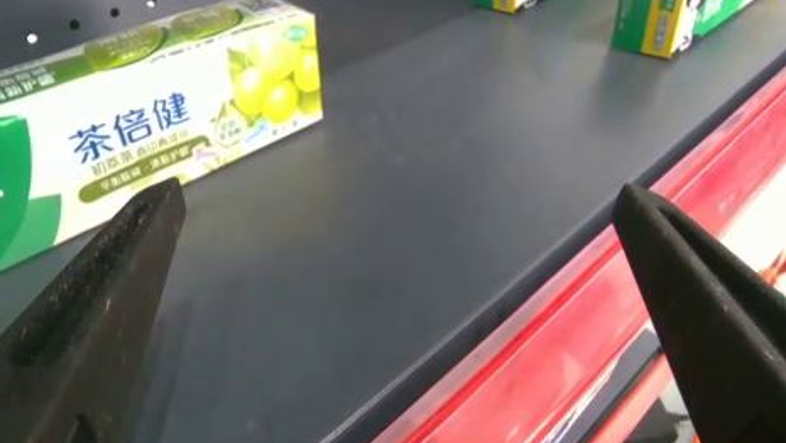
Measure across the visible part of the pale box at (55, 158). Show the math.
Actual size ≈ 6.2 cm
Endpoints: (21, 64), (82, 231)
Size in the image = √((82 - 21)² + (231 - 64)²) = 178 px
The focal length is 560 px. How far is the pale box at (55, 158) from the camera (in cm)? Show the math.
Distance from the camera = focal length × actual size / size in the image = 560 × 6.2 / 178 = 19.5 cm
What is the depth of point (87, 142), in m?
0.20
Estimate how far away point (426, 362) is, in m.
0.17
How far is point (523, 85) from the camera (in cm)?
28.5
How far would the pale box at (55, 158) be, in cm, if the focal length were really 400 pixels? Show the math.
Distance from the camera = focal length × actual size / size in the image = 400 × 6.2 / 178 = 13.9 cm
